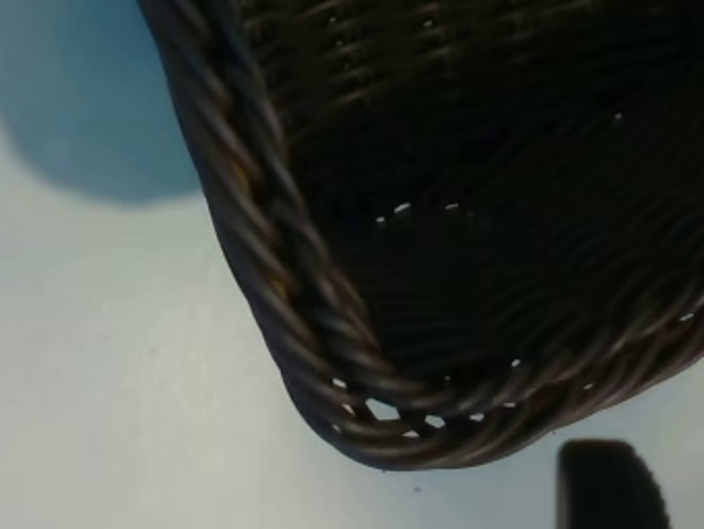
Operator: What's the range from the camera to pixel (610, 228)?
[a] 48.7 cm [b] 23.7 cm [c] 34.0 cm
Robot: [b] 23.7 cm
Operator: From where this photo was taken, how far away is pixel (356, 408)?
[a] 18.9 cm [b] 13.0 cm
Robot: [a] 18.9 cm
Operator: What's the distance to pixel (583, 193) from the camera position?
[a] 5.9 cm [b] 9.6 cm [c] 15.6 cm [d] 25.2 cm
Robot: [d] 25.2 cm
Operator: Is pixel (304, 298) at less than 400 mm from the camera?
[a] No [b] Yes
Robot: [b] Yes
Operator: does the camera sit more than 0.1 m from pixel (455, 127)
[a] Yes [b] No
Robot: [a] Yes
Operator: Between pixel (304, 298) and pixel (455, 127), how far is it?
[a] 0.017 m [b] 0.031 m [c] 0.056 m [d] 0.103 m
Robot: [d] 0.103 m
